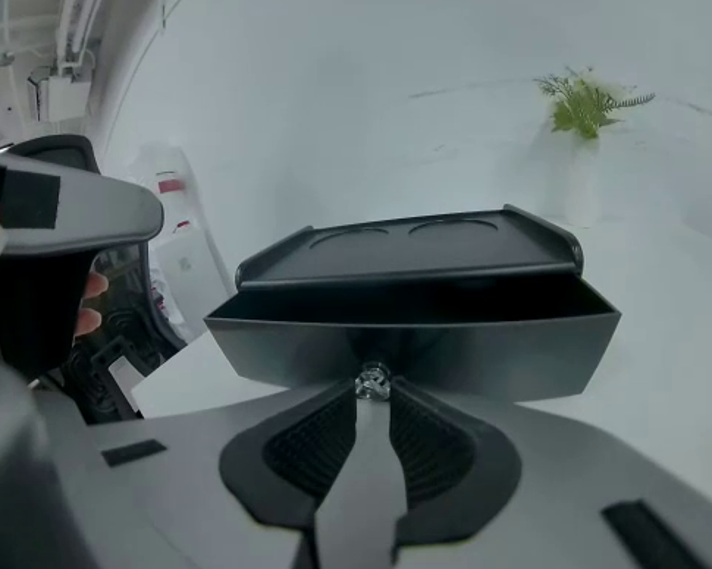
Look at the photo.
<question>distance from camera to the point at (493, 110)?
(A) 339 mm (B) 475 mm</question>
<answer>A</answer>
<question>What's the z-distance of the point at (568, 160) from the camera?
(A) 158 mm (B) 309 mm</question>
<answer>B</answer>
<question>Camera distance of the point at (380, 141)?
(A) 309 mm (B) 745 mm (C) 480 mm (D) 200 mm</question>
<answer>C</answer>
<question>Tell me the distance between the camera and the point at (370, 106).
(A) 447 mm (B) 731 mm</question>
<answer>A</answer>
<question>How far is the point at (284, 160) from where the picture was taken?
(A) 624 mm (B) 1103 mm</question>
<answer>A</answer>
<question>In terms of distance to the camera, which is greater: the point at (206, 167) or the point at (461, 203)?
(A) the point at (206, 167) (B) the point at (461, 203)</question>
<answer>A</answer>
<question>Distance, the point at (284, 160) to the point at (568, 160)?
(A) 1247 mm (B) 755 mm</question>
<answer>B</answer>
